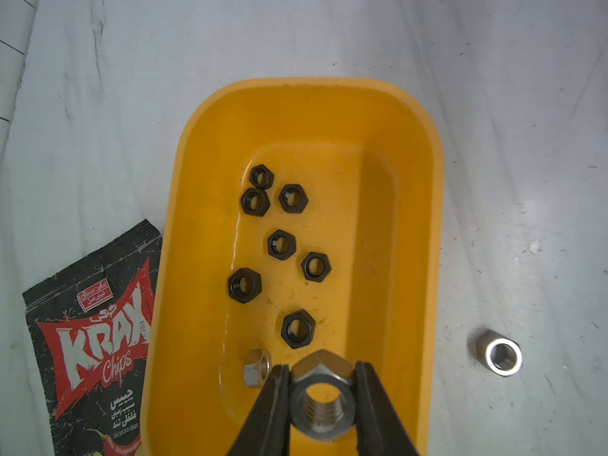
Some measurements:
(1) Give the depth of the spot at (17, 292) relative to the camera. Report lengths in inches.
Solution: Around 10.0 in.
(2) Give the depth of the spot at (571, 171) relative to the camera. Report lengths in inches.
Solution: Around 7.0 in.
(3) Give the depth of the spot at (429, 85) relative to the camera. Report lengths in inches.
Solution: Around 7.8 in.
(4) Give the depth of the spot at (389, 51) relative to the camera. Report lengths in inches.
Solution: Around 8.1 in.
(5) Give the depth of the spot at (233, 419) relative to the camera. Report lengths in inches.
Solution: Around 7.8 in.
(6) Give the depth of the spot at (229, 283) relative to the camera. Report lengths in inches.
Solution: Around 7.9 in.
